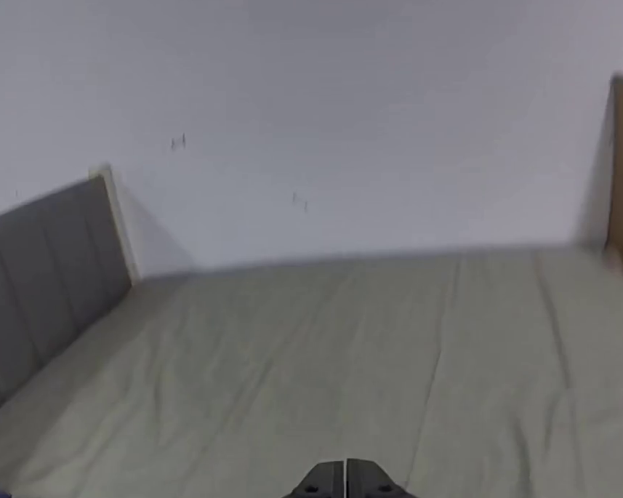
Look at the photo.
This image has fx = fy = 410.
Measure how much further back the spot at (576, 225) is relative to the spot at (469, 349).

39.2 cm

Tell me how far into the scene the spot at (259, 172) sits, measured from the camera.

115.6 cm

Looking at this photo, is the spot at (225, 278) or the spot at (555, 360) farther from where the picture was taken?

the spot at (225, 278)

Can you measure the spot at (456, 210) to the spot at (555, 360)?

59.3 cm

